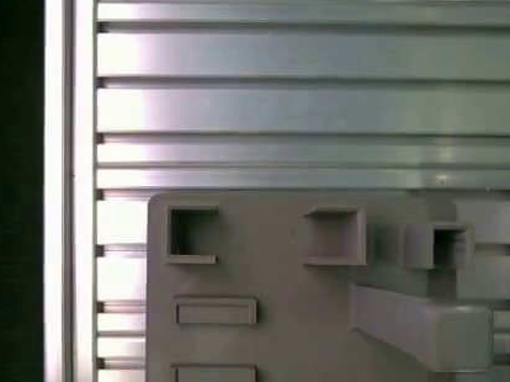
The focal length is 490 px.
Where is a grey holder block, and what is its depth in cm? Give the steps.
Pixel: (447, 335)
Endpoints: (415, 358), (425, 299)
Apparent size = √((425 − 415)² + (358 − 299)²) = 60 px
Actual size ≈ 2.7 cm
Distance from the camera = focal length × actual size / apparent size = 490 × 2.7 / 60 = 22.1 cm
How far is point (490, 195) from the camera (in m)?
0.351
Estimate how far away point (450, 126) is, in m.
0.350
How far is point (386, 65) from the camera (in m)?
0.349
